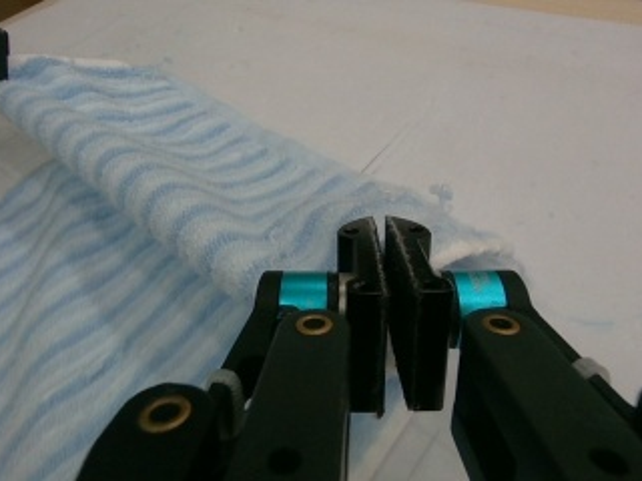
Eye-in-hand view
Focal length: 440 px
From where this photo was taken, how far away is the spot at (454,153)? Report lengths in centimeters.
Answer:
21.1 centimeters.
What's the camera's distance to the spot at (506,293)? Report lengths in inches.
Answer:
Estimated at 3.1 inches.
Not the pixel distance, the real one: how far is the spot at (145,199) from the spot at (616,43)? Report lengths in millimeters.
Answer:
Roughly 266 millimeters in a straight line.
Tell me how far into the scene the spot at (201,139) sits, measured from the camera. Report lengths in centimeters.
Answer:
About 25.3 centimeters from the camera.
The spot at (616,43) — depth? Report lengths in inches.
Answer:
9.5 inches, roughly.
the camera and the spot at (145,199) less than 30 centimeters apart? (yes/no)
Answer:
yes
